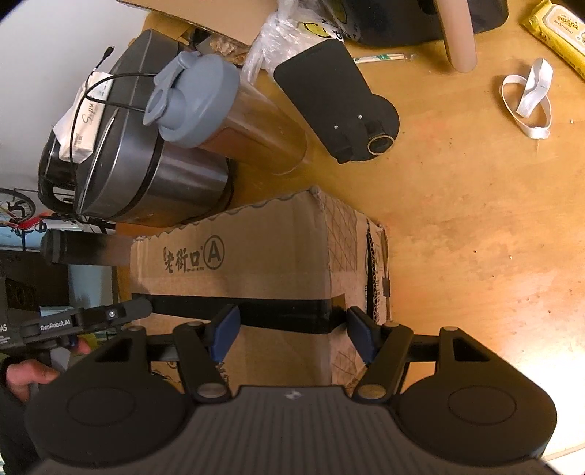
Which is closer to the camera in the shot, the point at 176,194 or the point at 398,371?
the point at 398,371

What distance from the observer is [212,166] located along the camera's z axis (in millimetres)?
316

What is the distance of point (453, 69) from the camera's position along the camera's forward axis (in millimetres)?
222

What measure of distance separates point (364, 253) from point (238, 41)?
39.3cm

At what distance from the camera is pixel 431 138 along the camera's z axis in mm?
241

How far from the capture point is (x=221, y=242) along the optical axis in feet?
0.502

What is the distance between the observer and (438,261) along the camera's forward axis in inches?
9.24

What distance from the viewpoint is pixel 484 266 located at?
209 millimetres

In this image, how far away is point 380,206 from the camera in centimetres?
27.0

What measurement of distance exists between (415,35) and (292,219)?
11.68 inches

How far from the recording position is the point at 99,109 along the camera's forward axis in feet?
0.824

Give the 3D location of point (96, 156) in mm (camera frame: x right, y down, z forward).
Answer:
(-222, -102, 239)

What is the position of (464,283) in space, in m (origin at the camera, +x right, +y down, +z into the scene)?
(0.166, 0.036, 0.219)

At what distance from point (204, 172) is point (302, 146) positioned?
0.122m

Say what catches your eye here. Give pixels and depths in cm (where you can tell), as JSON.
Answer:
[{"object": "shaker bottle", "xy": [219, 121], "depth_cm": 19.3}, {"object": "yellow wipes pack", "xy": [559, 33]}, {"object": "steel kettle", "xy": [146, 175], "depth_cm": 25.0}, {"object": "white strap", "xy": [527, 98]}, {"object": "table", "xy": [475, 238], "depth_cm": 21.5}, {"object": "brown cardboard box", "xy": [255, 255], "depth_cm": 13.8}]

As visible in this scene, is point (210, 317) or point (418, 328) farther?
point (418, 328)

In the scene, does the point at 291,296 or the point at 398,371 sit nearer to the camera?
the point at 398,371

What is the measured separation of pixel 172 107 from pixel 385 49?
0.903ft
